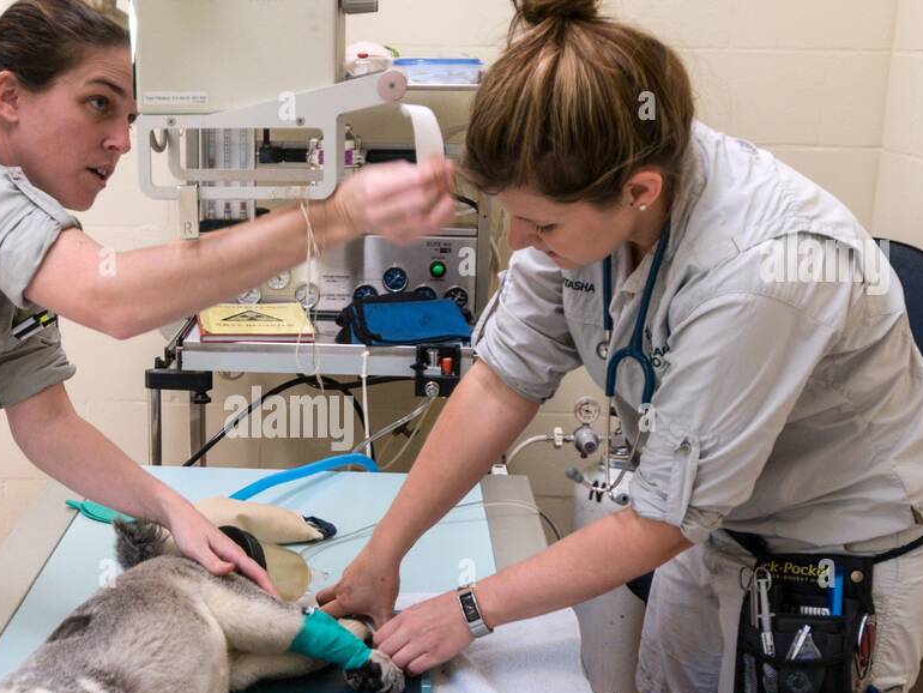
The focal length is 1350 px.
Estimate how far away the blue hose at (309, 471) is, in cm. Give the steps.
Opposite edges: (229, 495), (375, 463)
True size ≈ 26.4 cm
Size in the image = √((375 − 229)² + (495 − 463)²) = 149 px
Depth = focal length × true size / size in the image = 1350 × 26.4 / 149 = 239.2 cm
